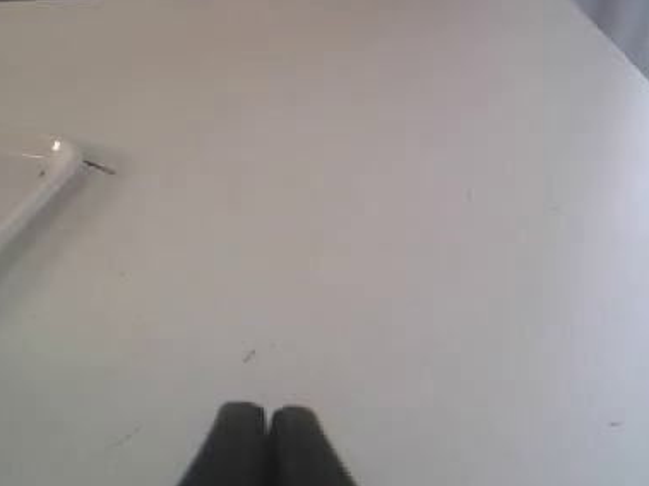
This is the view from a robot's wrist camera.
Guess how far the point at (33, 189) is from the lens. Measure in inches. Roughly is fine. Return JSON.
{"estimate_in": 18}
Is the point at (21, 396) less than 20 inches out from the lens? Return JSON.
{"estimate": true}
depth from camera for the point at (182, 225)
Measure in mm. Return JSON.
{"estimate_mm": 417}
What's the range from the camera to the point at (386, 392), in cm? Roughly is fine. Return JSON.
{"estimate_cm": 32}
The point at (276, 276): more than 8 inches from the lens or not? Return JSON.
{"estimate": true}
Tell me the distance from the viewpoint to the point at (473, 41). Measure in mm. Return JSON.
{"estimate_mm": 574}
